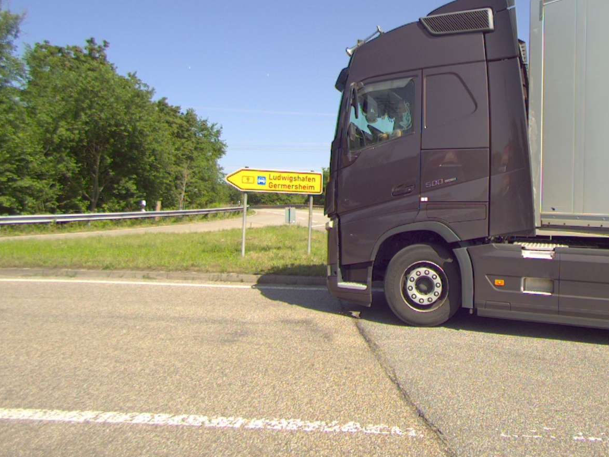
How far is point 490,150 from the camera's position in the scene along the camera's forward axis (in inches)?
223

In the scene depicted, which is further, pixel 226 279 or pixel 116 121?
pixel 116 121

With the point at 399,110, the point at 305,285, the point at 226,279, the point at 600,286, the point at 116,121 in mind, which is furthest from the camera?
the point at 116,121

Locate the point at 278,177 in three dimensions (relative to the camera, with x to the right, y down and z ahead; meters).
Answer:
(-0.57, -1.17, 12.41)

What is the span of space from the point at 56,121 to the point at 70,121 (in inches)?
27.8

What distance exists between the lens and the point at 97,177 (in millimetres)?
36143

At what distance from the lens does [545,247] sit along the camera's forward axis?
579cm

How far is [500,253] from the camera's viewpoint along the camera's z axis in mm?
5645

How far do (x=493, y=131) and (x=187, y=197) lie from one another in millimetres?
67074

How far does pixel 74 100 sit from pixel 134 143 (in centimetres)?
393

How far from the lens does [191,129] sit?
82.3 metres

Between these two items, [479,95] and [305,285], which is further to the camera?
[305,285]

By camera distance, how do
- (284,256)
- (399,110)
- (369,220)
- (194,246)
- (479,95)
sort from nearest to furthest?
1. (479,95)
2. (369,220)
3. (399,110)
4. (284,256)
5. (194,246)

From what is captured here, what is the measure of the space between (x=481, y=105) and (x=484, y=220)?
1.30m

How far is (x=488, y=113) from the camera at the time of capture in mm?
5743

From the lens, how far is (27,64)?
39.9m

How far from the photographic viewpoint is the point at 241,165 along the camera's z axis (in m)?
12.3

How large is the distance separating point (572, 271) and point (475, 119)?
200 centimetres

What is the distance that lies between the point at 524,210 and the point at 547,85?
5.69 feet

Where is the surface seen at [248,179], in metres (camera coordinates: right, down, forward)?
(-1.27, -1.11, 12.32)

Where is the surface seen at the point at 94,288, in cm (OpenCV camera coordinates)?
(-310, 86, 843)

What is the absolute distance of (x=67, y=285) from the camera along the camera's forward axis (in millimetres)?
8788

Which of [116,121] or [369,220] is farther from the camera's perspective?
[116,121]
